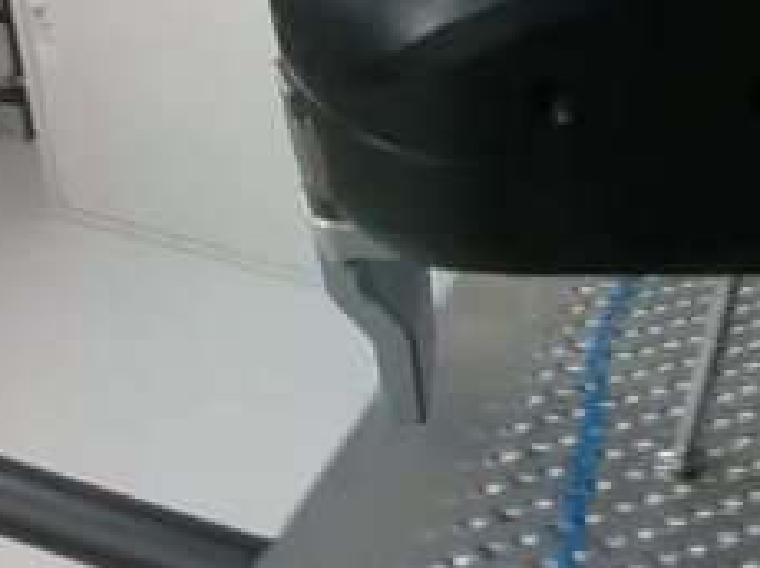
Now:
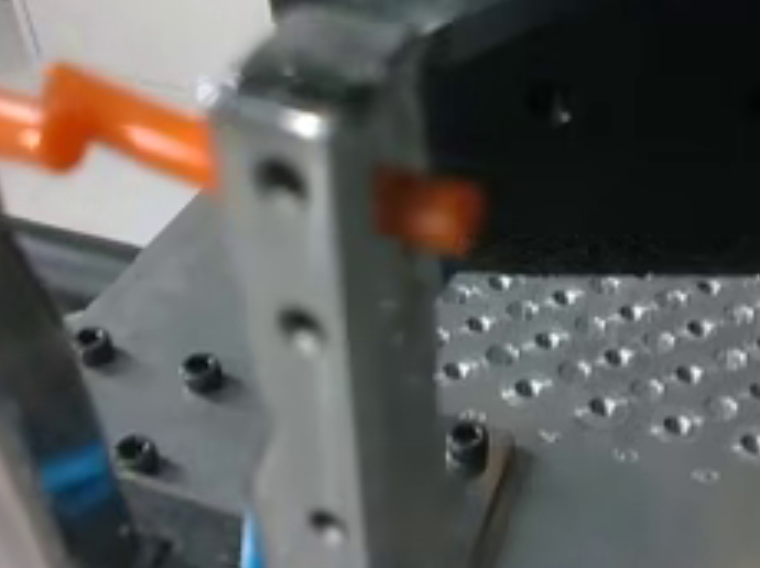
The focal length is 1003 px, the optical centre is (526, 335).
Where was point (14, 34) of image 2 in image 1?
[36, 179]
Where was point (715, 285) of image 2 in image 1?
out of view
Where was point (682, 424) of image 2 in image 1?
out of view
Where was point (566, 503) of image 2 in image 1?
out of view
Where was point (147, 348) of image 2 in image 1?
out of view
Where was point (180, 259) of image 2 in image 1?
[296, 567]
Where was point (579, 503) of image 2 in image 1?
out of view
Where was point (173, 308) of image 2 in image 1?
out of view
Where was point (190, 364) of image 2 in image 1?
out of view
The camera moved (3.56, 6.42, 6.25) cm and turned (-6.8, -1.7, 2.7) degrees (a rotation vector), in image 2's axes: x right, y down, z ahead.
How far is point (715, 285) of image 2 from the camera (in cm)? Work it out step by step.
In image 1: out of view, so can't triangulate
Depth: about 30.3 cm
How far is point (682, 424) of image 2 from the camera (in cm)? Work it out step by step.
In image 1: out of view, so can't triangulate
Depth: about 26.0 cm
